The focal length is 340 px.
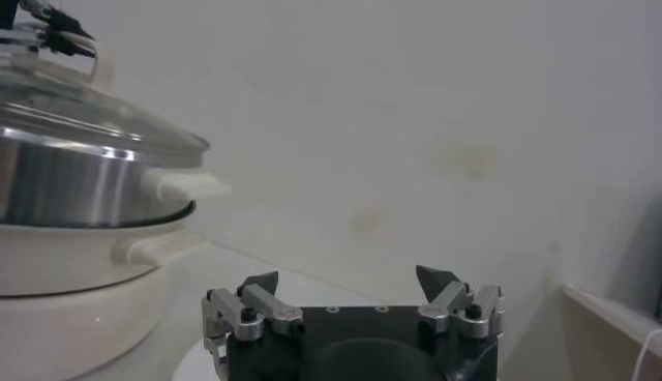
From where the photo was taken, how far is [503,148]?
2.041 feet

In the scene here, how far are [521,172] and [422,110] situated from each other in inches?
8.48

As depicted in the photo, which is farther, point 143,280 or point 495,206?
point 495,206

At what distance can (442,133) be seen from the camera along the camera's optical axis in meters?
0.628

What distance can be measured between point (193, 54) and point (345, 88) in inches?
12.11

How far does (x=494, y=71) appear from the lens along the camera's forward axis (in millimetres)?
610

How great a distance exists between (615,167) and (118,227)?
2.518 feet

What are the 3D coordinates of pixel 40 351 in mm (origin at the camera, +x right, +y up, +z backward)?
(-232, -122, -267)

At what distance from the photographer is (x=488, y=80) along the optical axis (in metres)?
0.612

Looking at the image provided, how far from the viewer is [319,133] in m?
0.650

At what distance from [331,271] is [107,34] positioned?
644 millimetres

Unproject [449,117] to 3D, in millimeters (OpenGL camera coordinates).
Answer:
(213, 145, -625)

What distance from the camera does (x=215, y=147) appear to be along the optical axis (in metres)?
0.677

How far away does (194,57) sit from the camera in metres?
0.664

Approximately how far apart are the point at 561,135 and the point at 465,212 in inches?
8.58

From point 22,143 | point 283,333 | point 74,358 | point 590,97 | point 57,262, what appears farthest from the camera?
point 590,97

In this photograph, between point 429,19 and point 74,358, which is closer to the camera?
point 74,358

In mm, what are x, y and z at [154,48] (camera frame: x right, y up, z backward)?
(-352, 292, -665)

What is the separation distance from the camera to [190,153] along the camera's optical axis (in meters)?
0.327

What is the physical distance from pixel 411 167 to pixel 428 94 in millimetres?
136

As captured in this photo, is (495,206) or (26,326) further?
(495,206)

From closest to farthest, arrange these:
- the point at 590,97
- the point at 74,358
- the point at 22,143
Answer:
the point at 22,143 → the point at 74,358 → the point at 590,97

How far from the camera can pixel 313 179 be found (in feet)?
2.160
